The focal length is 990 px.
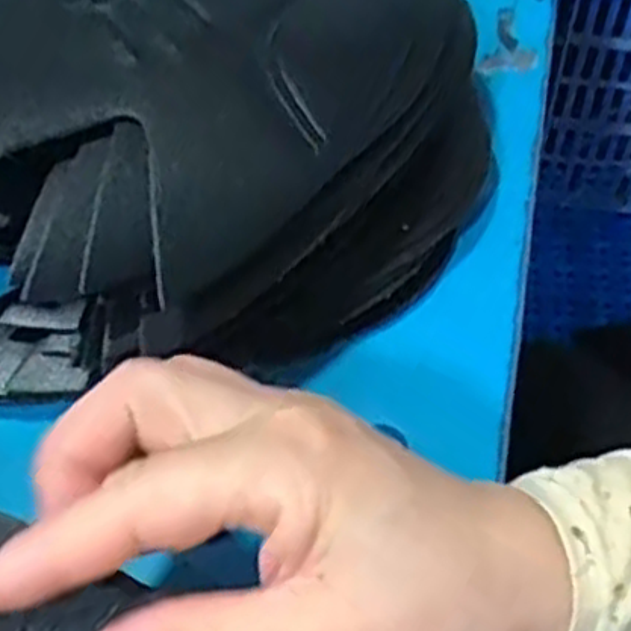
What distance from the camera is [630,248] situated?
51.89 inches

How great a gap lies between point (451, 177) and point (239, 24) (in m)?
0.098

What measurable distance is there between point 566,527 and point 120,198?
0.509 ft

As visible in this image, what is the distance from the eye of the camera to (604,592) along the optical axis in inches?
9.04

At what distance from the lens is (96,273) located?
28.9 centimetres

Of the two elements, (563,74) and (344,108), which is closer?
(344,108)

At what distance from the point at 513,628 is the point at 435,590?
2.4 cm

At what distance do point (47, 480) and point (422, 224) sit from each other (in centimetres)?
17.6

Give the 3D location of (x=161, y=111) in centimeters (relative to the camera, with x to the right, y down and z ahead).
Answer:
(-4.6, -6.1, 30.5)

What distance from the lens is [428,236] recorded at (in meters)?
0.364

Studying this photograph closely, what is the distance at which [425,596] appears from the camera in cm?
21.3

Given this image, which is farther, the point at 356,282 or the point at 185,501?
the point at 356,282

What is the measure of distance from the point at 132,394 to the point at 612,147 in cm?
74.8

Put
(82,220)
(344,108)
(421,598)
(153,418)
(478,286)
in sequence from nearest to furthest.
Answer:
(421,598), (153,418), (82,220), (344,108), (478,286)

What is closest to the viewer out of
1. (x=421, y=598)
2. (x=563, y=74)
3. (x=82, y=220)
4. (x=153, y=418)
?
(x=421, y=598)

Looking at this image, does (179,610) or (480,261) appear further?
(480,261)

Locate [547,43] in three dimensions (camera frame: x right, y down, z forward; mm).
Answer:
(104, -122, 451)

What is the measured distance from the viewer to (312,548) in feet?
0.714

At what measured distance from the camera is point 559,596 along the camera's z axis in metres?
0.227

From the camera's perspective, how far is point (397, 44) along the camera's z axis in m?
0.346

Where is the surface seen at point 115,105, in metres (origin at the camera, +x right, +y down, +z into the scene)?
(-0.059, -0.062, 0.303)

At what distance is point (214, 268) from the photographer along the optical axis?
0.303m

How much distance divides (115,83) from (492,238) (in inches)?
6.10
